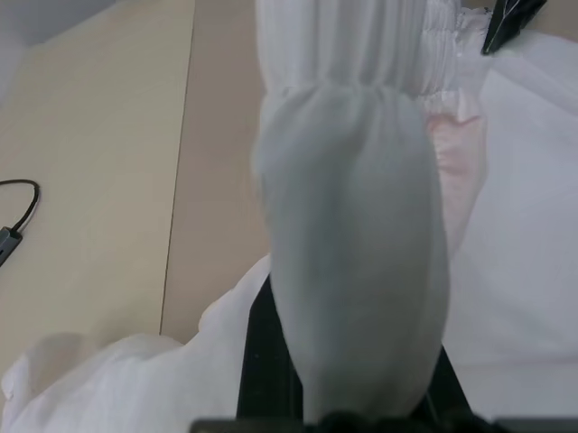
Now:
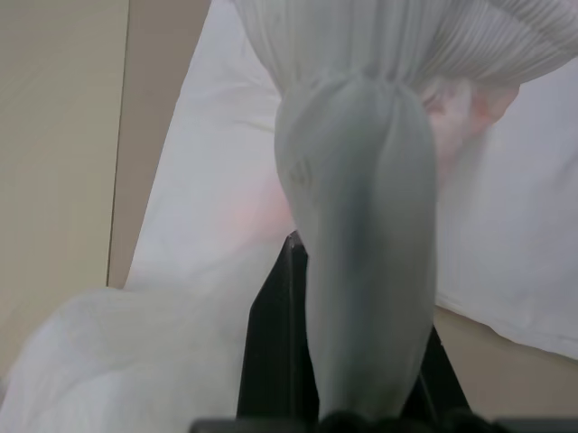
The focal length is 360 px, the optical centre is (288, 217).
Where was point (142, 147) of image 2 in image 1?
[200, 184]
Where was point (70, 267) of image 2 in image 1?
[136, 286]
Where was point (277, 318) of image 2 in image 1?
on the gripper
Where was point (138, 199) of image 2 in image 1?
[197, 229]
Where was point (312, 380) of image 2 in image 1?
on the gripper
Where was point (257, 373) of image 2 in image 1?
on the gripper
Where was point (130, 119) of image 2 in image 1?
[190, 160]
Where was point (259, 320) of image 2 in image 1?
on the gripper
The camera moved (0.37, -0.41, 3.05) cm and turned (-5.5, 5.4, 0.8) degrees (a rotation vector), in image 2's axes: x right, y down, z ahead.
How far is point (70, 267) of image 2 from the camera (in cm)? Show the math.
In image 1: (136, 286)
Lens distortion: small
Without the rotation = (136, 286) rotated by (5.5, -5.4, -0.8) degrees = (98, 255)
Shift in x = 98 - 70 = 28 px
Pixels from centre = 98 - 288 = -190 px
Depth = (focal length × move right - pixels from centre × move ahead) / shift = (360 × 0.37 - (-190) × 3.05) / 28 = (133.2 - (-579.5)) / 28 = 712.7 / 28 = 25.5 cm
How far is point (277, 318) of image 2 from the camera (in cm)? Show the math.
In image 1: it moves with the camera, so can't triangulate
Depth ≈ 7.0 cm
